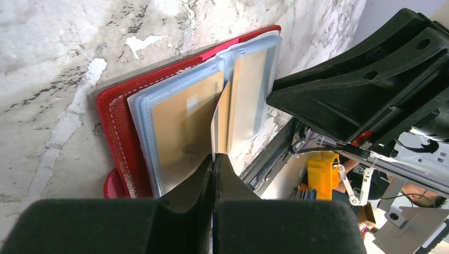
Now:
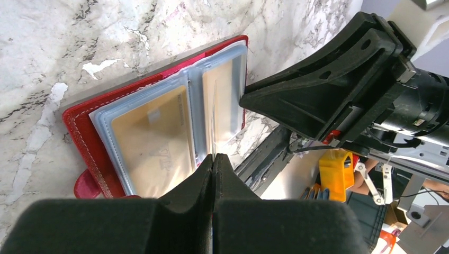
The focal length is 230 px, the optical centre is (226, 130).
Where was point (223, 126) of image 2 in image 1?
[247, 123]
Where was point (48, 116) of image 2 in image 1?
[81, 100]
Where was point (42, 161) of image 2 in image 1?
[67, 158]
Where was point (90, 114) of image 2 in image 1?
[128, 99]
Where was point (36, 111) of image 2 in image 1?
[67, 94]
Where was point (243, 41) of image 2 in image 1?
[277, 31]
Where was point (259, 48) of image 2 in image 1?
[285, 42]
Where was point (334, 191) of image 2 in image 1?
[321, 191]
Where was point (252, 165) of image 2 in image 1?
[258, 165]
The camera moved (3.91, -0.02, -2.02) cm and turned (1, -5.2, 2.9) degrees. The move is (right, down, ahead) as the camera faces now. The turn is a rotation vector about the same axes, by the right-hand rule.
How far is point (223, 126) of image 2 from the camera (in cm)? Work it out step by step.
Match in image 1: (247, 123)
Lens distortion: small
Corrected for the turn = (247, 123) rotated by (-1, 5.2, -2.9) degrees = (268, 125)
Parallax in x = 268 - 223 = 45 px
Pixels from centre = 268 - 226 = 42 px
Depth = (focal length * move right - pixels from centre * move ahead) / parallax = (230 * 3.91 - 42 * (-2.02)) / 45 = (899.3 - (-84.84)) / 45 = 984.14 / 45 = 21.9 cm
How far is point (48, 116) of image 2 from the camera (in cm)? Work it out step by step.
Match in image 1: (81, 100)
Lens distortion: small
Corrected for the turn = (81, 100) rotated by (-1, 5.2, -2.9) degrees = (108, 112)
Parallax in x = 108 - 48 = 60 px
Pixels from centre = 108 - 226 = -118 px
Depth = (focal length * move right - pixels from centre * move ahead) / parallax = (230 * 3.91 - (-118) * (-2.02)) / 60 = (899.3 - 238.36) / 60 = 660.94 / 60 = 11.0 cm
